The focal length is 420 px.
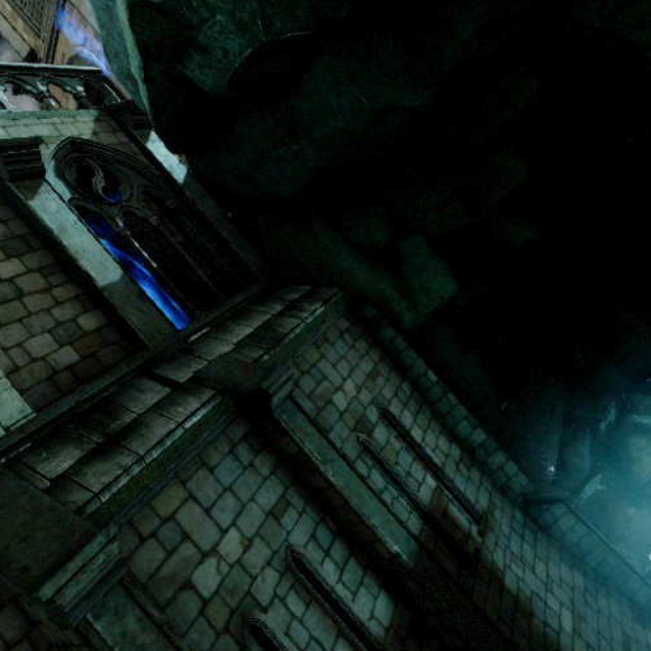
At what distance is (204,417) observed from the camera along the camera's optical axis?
18.4ft

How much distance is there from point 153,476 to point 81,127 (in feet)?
24.6

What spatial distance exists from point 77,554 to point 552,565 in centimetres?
921

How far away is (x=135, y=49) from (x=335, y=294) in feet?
17.8

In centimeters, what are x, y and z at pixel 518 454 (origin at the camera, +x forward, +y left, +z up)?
(1306, -578, -390)

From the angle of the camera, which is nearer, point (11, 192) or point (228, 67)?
point (228, 67)

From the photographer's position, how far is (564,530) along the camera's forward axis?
9.54 m

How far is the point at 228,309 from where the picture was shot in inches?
313

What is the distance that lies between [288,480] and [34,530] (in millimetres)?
3218

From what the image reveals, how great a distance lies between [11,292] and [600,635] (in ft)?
40.2

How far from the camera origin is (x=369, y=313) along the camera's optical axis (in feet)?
30.9

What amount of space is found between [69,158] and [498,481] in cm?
1118

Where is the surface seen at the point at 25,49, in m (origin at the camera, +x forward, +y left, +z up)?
(15.61, 11.77, 10.82)

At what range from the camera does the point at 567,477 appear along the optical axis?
51.6ft

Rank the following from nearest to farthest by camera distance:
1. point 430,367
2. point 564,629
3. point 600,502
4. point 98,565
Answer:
point 98,565 → point 564,629 → point 430,367 → point 600,502

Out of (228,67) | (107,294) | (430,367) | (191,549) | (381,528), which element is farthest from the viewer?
(430,367)

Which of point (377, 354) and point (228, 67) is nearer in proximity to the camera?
point (228, 67)

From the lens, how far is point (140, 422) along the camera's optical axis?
17.4ft

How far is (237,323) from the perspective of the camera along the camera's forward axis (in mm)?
7681

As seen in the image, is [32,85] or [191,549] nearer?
[191,549]

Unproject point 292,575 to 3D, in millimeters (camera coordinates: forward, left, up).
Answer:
(5479, 453, -3279)

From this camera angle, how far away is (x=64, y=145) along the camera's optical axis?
7.92 metres

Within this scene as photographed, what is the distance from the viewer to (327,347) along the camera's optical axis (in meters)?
8.31
